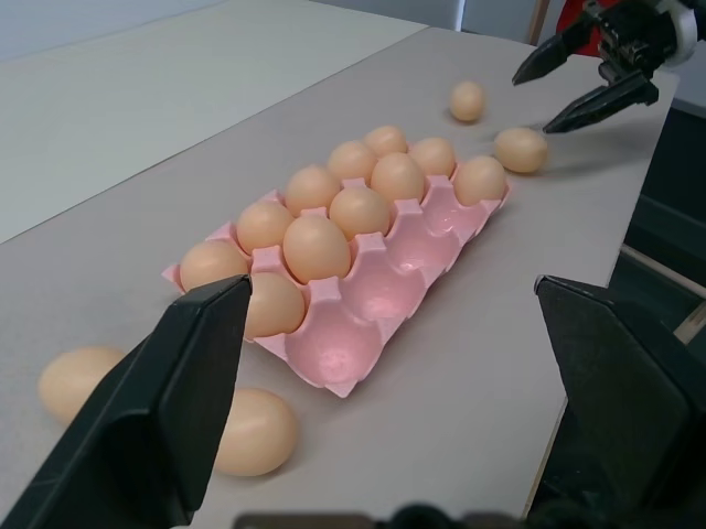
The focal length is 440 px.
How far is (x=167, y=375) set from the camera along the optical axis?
0.062m

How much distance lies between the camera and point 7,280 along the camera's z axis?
0.905 ft

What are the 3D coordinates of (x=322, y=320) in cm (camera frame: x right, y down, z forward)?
(-1.6, 2.9, 23.3)

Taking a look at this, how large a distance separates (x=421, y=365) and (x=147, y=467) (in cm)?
19.4

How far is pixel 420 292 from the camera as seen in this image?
24.2 cm

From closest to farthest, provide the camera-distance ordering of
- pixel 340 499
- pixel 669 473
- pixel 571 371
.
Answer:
pixel 669 473
pixel 571 371
pixel 340 499

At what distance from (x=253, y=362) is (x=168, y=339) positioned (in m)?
0.180

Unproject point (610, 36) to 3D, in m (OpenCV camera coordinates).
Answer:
(0.210, -0.188, 0.350)

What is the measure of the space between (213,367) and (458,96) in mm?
436

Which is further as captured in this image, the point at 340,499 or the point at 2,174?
the point at 2,174

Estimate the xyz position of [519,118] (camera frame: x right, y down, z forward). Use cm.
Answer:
(17.9, -16.0, 46.6)

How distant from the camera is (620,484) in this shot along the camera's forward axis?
7.3 cm

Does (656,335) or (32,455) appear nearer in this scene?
(656,335)

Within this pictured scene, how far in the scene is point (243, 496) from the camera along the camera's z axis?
189 mm

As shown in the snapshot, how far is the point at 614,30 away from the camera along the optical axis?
34.3cm

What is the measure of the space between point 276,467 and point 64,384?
101 millimetres

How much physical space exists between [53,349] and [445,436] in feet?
0.711

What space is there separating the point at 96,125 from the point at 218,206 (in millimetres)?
198

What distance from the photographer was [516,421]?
21.7 cm

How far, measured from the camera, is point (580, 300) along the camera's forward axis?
8.5 cm

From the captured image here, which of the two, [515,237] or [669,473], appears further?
[515,237]

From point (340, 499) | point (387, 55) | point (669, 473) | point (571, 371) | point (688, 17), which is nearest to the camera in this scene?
point (669, 473)

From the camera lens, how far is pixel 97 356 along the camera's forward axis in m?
0.202
